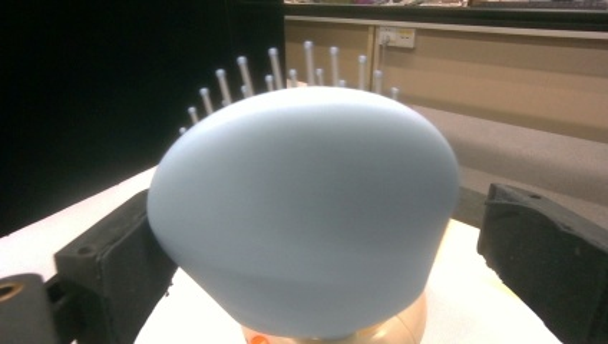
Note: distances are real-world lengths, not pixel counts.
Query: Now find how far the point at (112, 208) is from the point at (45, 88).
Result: 0.832 m
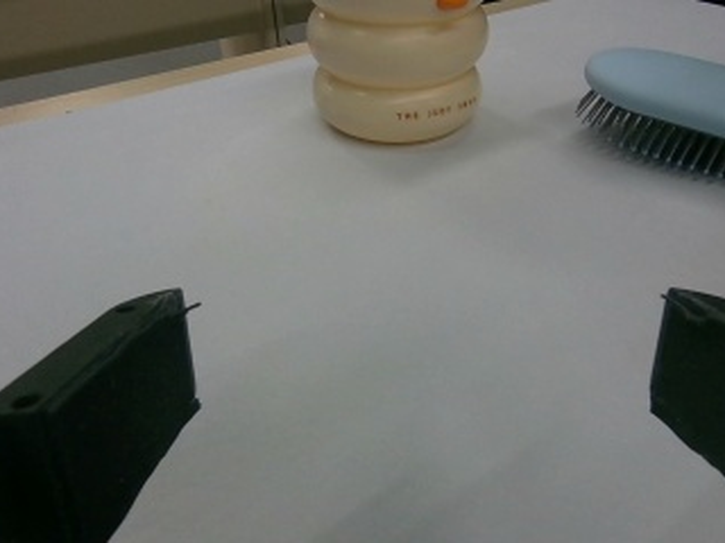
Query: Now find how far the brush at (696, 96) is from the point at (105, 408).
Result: 0.288 m
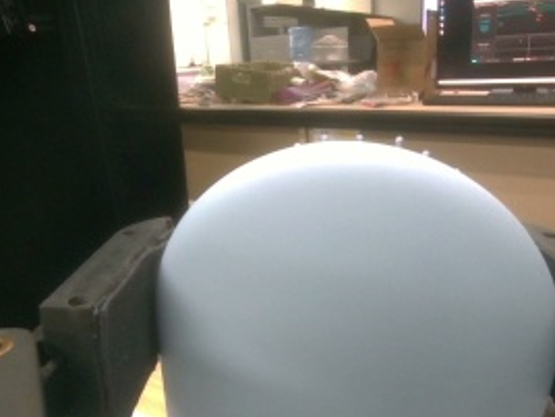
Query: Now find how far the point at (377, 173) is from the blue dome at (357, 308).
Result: 0.023 m
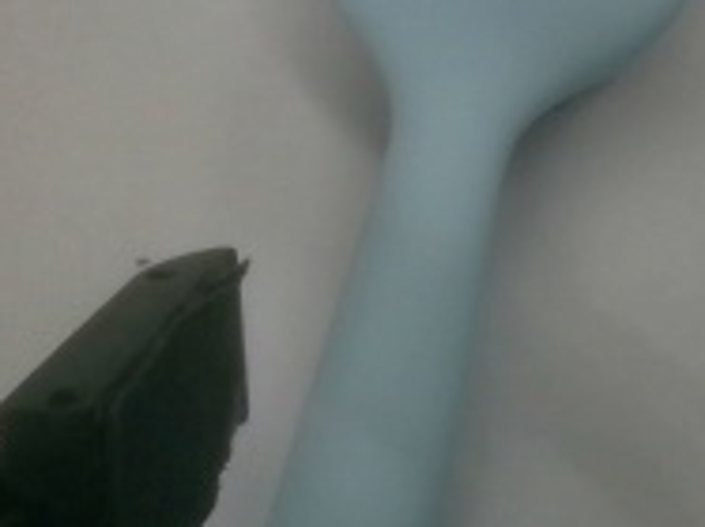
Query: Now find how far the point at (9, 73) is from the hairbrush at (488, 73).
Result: 0.112 m
